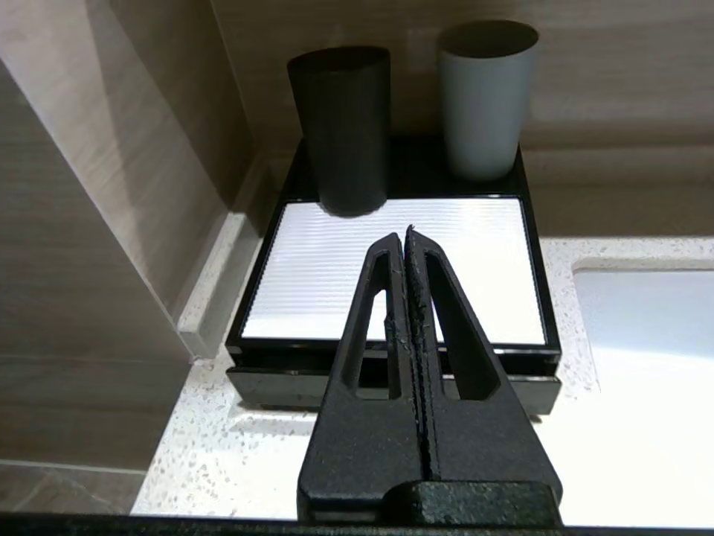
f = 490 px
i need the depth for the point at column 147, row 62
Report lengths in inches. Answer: Around 13.0 in.
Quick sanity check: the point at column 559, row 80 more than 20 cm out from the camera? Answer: Yes
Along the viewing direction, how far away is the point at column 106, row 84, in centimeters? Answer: I'd say 29.0 cm.
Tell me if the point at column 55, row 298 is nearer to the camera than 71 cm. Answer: Yes
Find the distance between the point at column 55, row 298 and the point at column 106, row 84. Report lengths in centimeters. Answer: Straight line: 16.2 cm.
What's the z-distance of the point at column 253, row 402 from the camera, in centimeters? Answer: It's 34.2 cm away.
